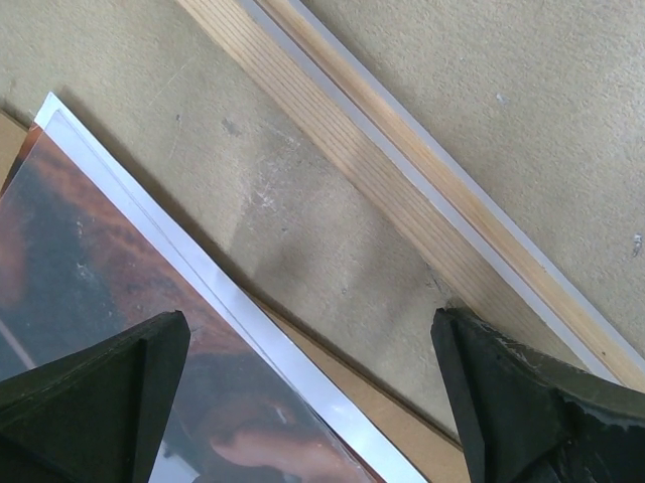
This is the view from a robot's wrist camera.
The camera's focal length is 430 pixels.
Query: Could you tell me how far apart the surface at 321,119 and the surface at 431,162 really are?
1) 27 mm
2) 38 mm
Result: 2) 38 mm
Query: What's the range from the camera to the surface at 321,119?
1) 142 mm
2) 278 mm
3) 73 mm
Result: 1) 142 mm
Query: Can you tell how far the surface at 548,337 is from the camera?
1) 462 mm
2) 250 mm
3) 135 mm
Result: 3) 135 mm
Query: How far away from the viewer does the surface at 357,226 sit?
1) 151 mm
2) 237 mm
Result: 1) 151 mm
Query: If I drew a straight line from the surface at 548,337 to the surface at 602,172, how long would it be?
1) 171 mm
2) 79 mm
3) 53 mm
4) 116 mm
Result: 3) 53 mm
Query: How far into the scene is the surface at 602,172, counting from the camera?
1) 121 mm
2) 219 mm
Result: 1) 121 mm
Query: The surface at 624,40 is less than 69 mm from camera, true?
1) No
2) Yes
Result: 1) No
